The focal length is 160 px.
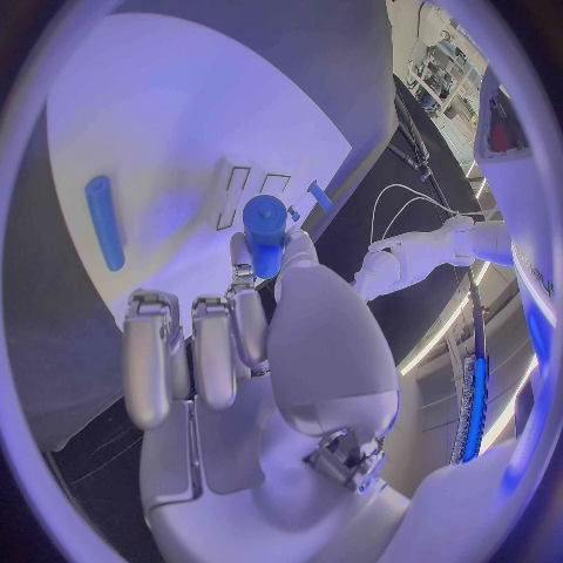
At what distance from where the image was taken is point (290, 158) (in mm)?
160

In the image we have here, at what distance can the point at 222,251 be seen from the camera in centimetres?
19.4

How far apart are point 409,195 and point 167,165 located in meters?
0.866

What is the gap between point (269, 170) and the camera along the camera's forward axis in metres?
0.150

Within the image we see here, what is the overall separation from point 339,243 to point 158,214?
80.8cm

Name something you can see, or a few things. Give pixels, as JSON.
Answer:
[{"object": "blue rod", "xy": [103, 222]}, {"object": "board", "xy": [177, 107]}, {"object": "short blue cylinder", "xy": [265, 228]}]

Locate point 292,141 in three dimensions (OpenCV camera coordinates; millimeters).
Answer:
(17, -118, 141)

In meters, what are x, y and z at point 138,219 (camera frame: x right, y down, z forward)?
(-0.094, -0.034, 0.081)

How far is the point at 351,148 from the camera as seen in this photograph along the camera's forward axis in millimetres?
259

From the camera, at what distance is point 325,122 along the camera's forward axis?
0.152 metres

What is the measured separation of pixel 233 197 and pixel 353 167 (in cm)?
39.6

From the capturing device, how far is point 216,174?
0.355 ft

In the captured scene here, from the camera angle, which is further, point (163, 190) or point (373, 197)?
point (373, 197)

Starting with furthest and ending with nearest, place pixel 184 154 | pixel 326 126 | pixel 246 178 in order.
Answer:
1. pixel 326 126
2. pixel 246 178
3. pixel 184 154

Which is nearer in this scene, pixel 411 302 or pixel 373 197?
pixel 373 197

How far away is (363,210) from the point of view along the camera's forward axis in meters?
0.651

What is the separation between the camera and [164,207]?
3.64 inches

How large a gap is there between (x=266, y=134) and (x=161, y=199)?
0.310ft
